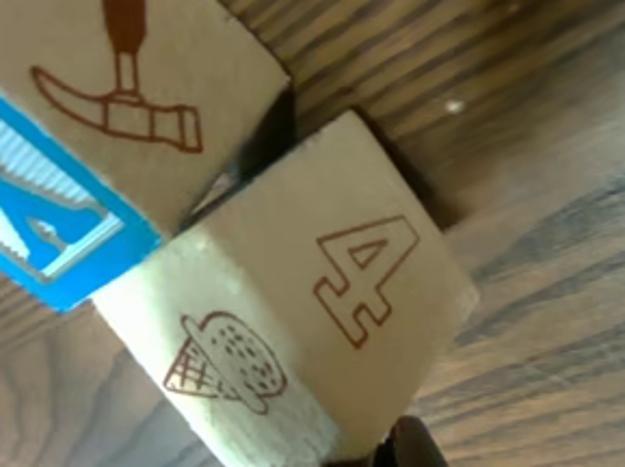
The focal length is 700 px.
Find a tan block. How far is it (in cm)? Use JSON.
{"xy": [290, 316], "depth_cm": 8.0}
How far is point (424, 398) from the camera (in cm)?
13.5
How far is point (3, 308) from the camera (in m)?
0.167
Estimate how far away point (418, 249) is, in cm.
9.3
